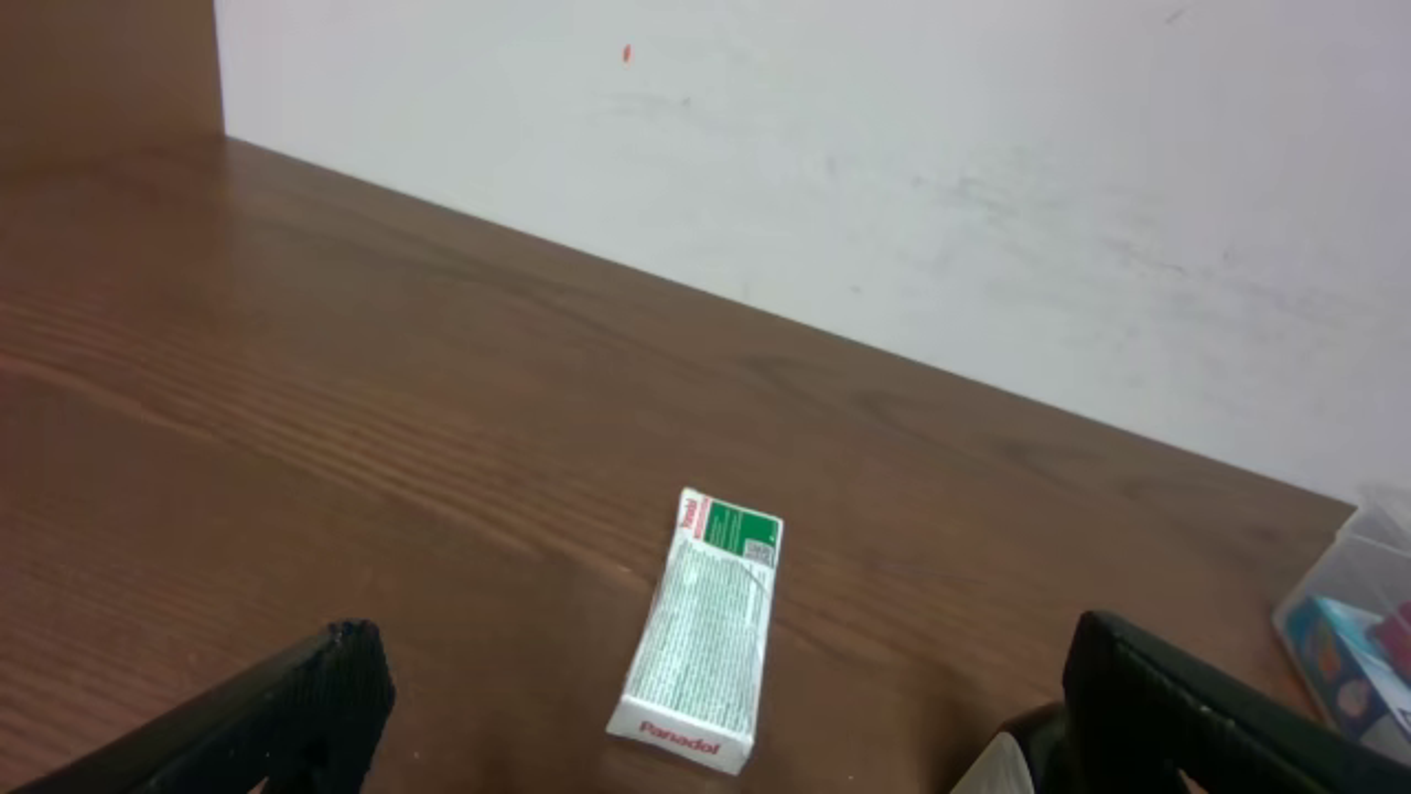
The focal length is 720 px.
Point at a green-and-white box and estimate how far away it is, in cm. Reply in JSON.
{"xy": [688, 706], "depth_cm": 25.0}
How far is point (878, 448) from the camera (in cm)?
47.9
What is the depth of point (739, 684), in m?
0.259
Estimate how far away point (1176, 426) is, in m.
0.591
